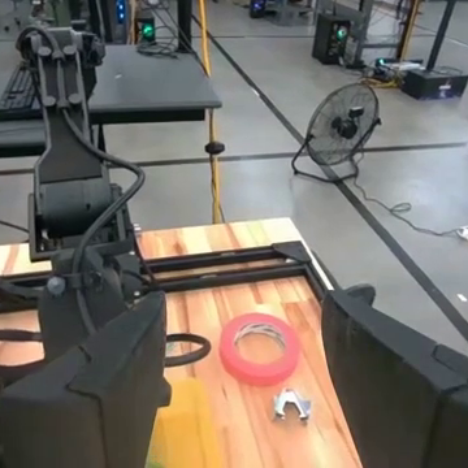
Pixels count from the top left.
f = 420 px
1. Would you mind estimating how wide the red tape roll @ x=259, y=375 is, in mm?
Approximately 120 mm.
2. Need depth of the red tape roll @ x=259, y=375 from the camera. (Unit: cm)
Approximately 59.5 cm.
